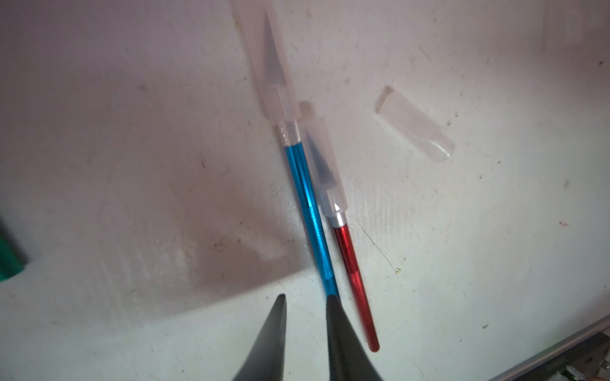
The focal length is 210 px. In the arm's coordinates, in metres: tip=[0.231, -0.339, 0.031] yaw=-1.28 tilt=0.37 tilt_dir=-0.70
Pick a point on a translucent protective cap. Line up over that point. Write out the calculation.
Translucent protective cap: pixel (275, 63)
Where the gripper would land: (295, 281)
Gap right in the picture ~ -0.007 m
Gap up in the picture ~ 0.096 m
Picture right, in the arm's axes = (cos(yaw), sin(yaw)) = (cos(-1.28), sin(-1.28)) = (0.287, -0.958)
Picture up, in the arm's axes = (-sin(yaw), cos(yaw)) = (0.958, 0.287)
Move = gap right * picture right + gap up * picture up = -0.007 * (0.287, -0.958) + 0.096 * (0.958, 0.287) = (0.090, 0.034) m
Goal = tip + move = (0.231, -0.339) + (0.090, 0.034) = (0.321, -0.305) m
Length of the move = sqrt(0.090**2 + 0.034**2) = 0.096 m
Lined up before the move (within 0.02 m)? 0.096 >= 0.02, so no
